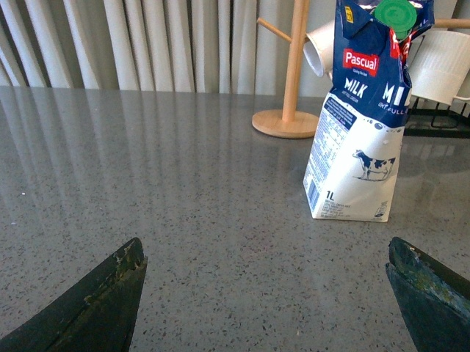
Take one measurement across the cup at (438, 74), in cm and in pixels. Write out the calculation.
Real size ~ 10.4 cm
Edges: (437, 101), (442, 31)
Size in the image = sqrt((442 - 437)**2 + (101 - 31)**2) = 70 px
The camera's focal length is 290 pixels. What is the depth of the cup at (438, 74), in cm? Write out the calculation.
Depth = focal length * real size / size in the image = 290 * 10.4 / 70 = 43.1 cm
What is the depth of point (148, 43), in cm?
67.5
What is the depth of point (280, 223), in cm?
28.6
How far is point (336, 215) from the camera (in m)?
0.286
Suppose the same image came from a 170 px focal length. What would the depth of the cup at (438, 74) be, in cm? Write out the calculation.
Depth = focal length * real size / size in the image = 170 * 10.4 / 70 = 25.3 cm
